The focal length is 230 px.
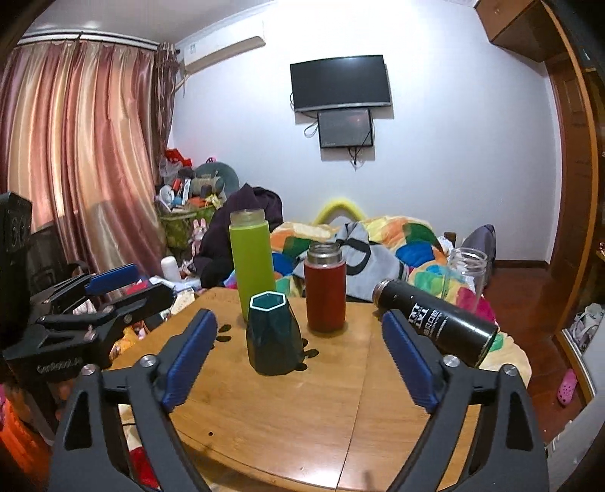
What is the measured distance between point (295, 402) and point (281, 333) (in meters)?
0.082

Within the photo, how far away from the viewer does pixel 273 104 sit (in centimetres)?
164.2

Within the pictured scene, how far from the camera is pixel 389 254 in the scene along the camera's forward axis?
62.2 centimetres

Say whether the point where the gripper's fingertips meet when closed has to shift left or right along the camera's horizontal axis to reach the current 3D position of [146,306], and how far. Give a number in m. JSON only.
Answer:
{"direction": "left", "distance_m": 0.094}

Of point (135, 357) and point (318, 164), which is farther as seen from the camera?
point (318, 164)

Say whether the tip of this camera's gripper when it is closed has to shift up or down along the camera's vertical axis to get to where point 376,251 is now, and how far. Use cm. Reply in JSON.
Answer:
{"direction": "up", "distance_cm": 3.7}

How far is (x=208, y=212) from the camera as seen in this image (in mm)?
1732

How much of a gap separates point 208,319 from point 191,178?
85.78 inches

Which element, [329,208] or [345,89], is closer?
[345,89]

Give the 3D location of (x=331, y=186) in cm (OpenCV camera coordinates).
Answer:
(26.5, -51.0, 178.2)

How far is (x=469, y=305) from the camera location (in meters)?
0.265

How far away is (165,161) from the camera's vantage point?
6.172ft

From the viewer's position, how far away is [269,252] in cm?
35.5

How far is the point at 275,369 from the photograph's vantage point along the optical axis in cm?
25.8

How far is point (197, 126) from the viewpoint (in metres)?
1.903

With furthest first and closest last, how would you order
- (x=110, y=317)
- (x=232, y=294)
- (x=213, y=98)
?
(x=213, y=98) → (x=232, y=294) → (x=110, y=317)

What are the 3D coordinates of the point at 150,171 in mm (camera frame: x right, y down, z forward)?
(-1363, -744, 1777)

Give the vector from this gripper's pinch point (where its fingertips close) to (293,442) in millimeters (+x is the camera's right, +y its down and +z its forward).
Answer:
(-4, 145, 39)

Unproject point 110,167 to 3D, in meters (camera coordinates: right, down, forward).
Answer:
(-1.490, -0.673, 1.328)

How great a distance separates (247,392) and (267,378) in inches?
1.27

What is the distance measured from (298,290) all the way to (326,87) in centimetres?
154.3

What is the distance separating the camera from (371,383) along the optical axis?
0.766ft

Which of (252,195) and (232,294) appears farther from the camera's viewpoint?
(252,195)

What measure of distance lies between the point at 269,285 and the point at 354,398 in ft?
0.698

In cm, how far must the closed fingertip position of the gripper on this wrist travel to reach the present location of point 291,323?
14.2

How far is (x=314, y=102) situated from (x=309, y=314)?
1.674m

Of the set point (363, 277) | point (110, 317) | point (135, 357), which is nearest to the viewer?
point (110, 317)
